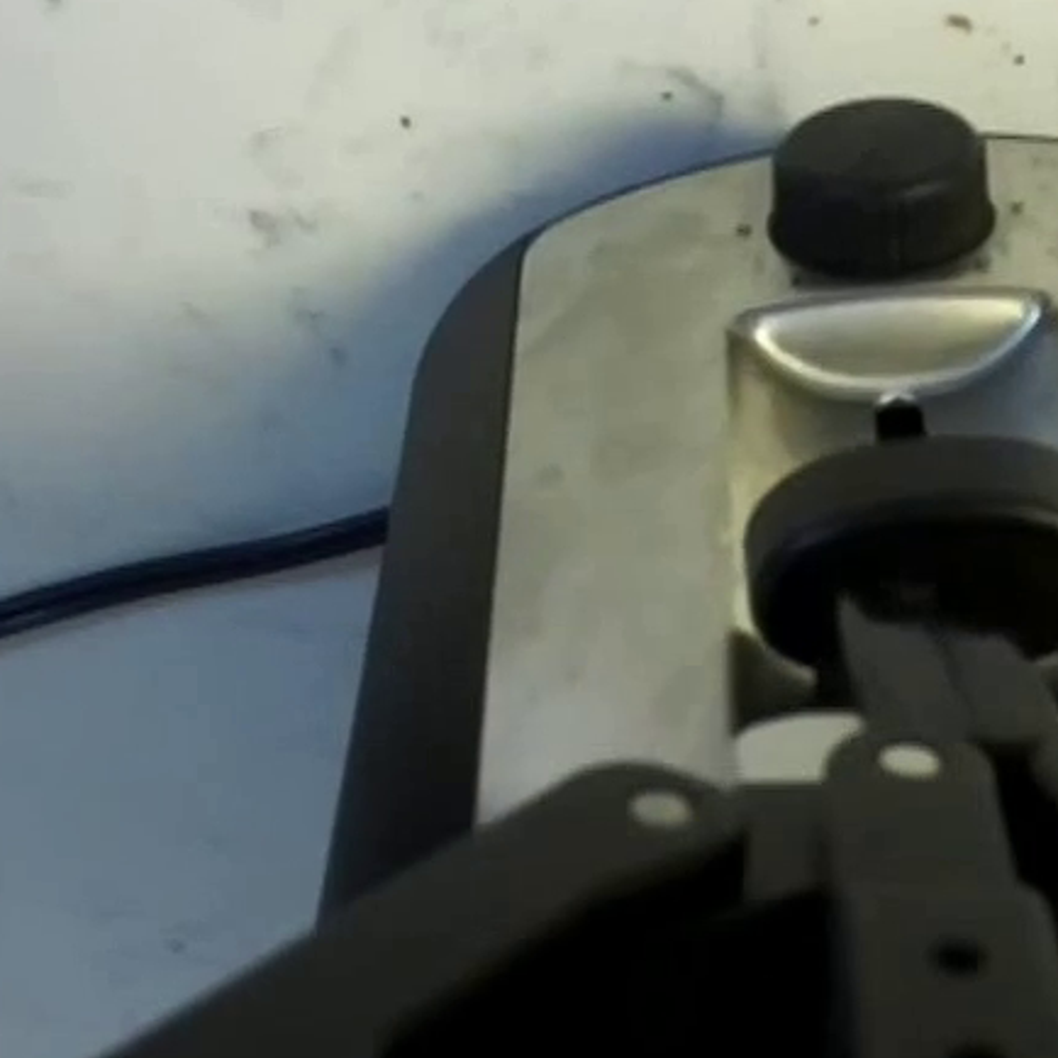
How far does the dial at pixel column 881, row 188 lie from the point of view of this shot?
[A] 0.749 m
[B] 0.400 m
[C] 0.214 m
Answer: [C] 0.214 m
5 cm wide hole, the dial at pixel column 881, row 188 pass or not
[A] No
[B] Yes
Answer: [B] Yes
